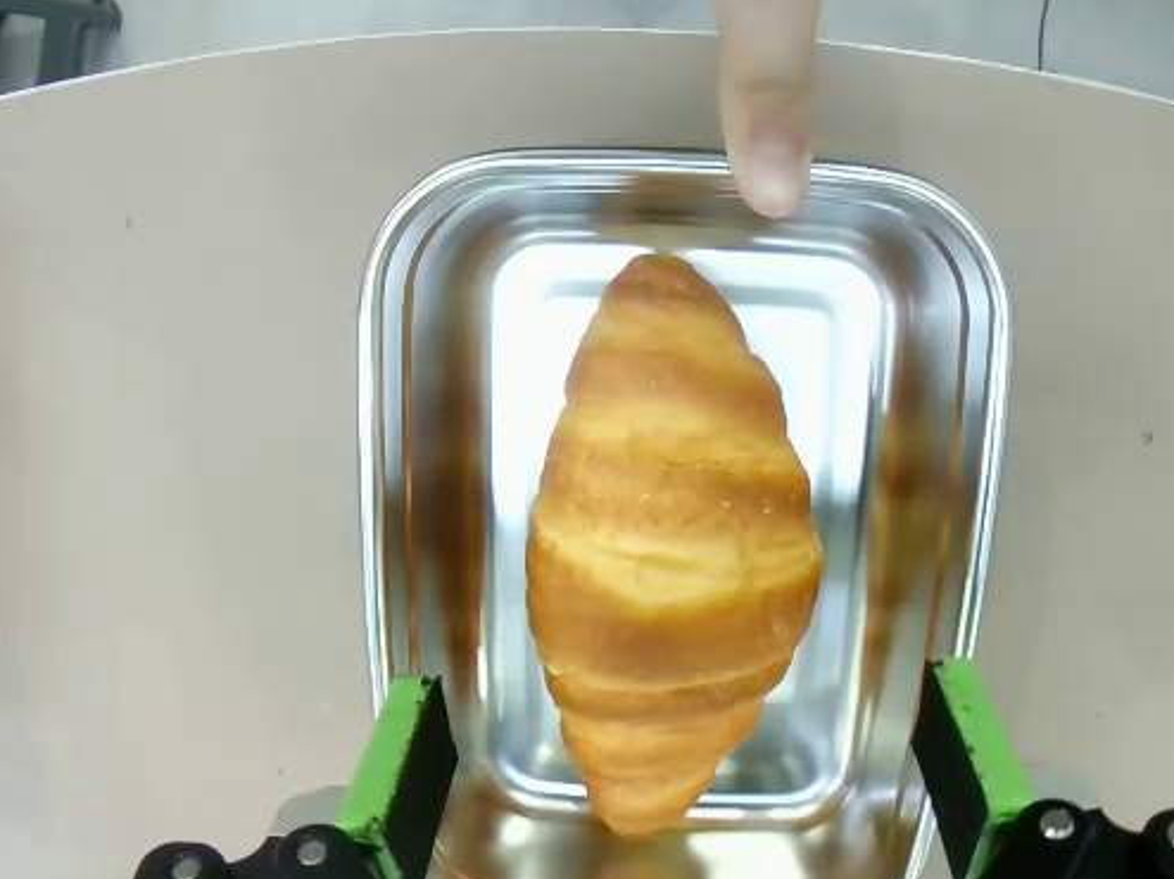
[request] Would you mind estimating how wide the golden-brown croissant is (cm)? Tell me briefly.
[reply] That'd be about 6.6 centimeters.
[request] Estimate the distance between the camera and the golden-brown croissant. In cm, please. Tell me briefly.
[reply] Its depth is about 17.9 centimeters.
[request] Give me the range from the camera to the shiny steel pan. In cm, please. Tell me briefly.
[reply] The depth is 18.4 centimeters.
